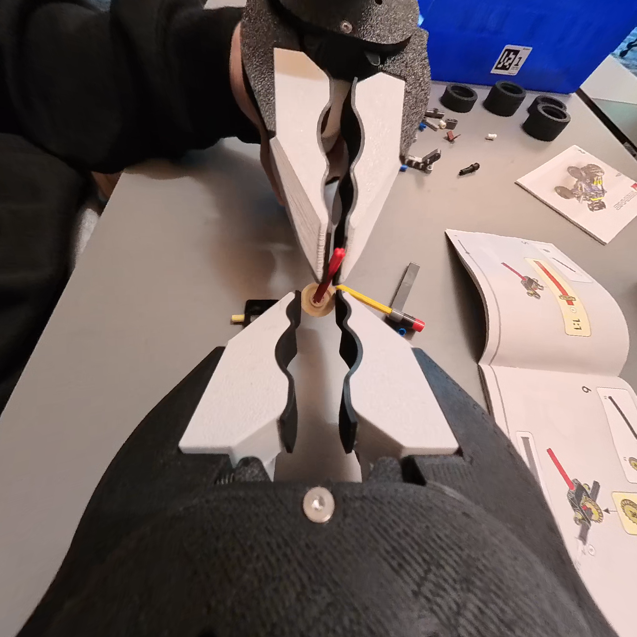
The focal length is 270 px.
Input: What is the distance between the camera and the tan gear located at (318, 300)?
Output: around 14.6cm
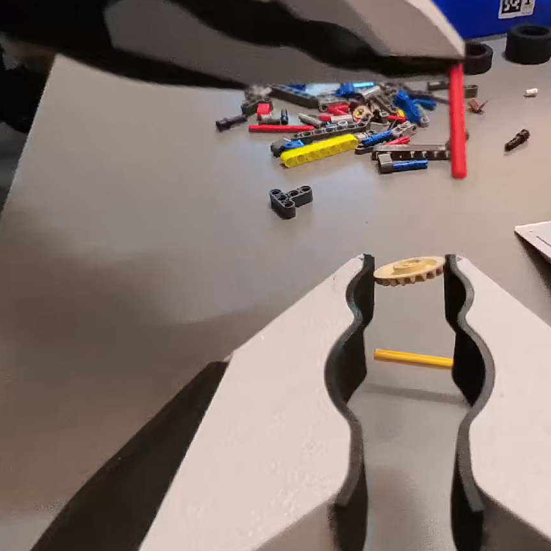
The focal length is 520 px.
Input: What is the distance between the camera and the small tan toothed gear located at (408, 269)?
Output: around 14.2cm
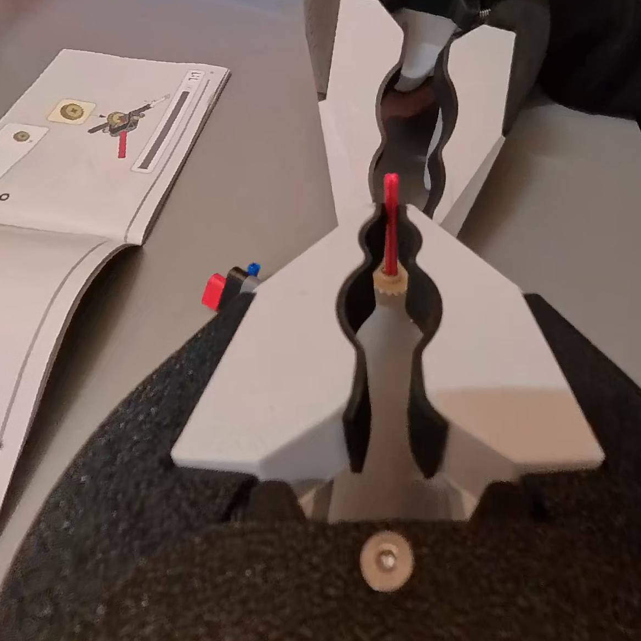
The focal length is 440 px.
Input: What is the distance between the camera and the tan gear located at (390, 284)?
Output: around 16.4cm
